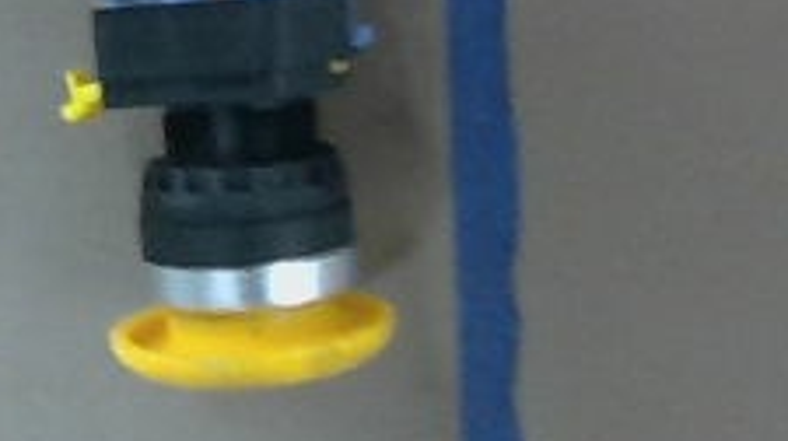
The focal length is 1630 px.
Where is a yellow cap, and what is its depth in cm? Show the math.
Location: (173, 348)
Edge pixels: (118, 356), (394, 332)
Span in the image = √((394 - 118)² + (356 - 332)²) = 277 px
Actual span ≈ 3.7 cm
Distance from the camera = focal length · actual span / span in the image = 1630 · 3.7 / 277 = 21.8 cm
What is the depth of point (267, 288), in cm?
20.8
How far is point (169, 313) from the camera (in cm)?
22.0
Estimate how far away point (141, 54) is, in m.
0.207
